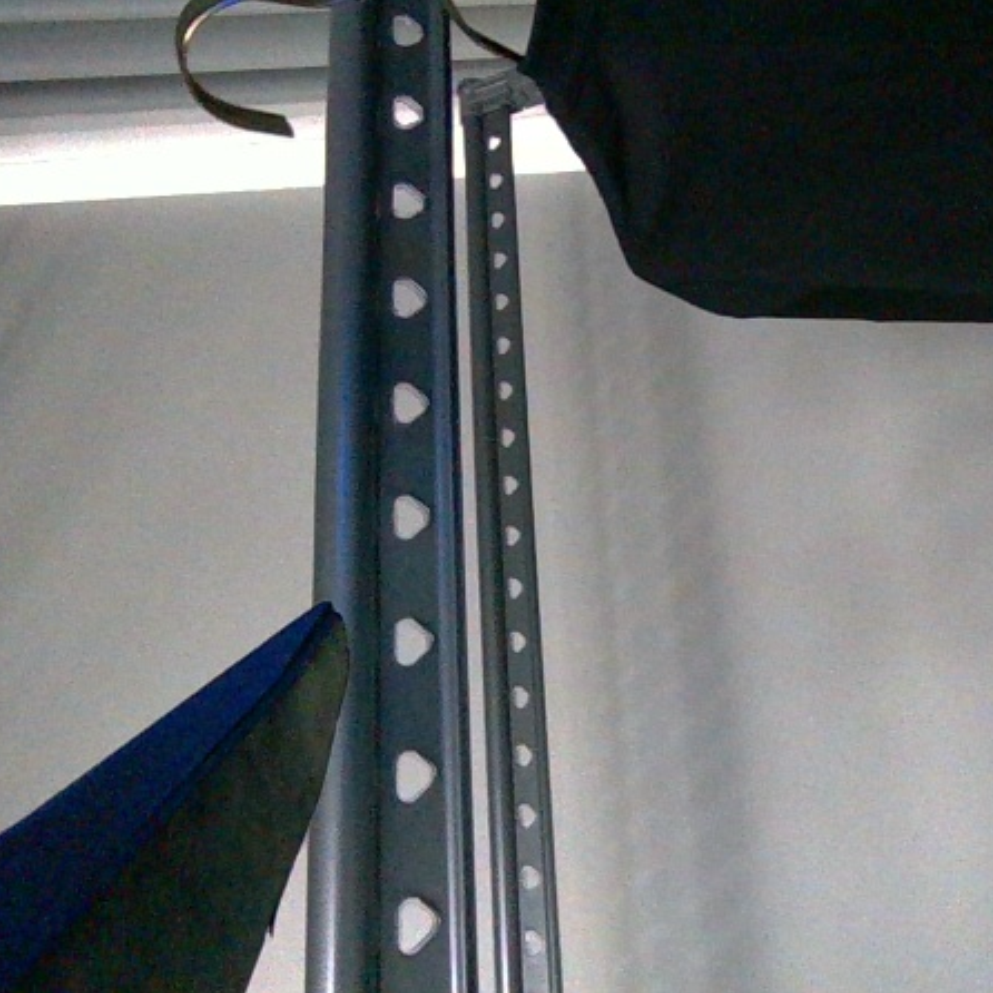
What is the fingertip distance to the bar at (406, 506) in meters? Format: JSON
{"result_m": 0.303}
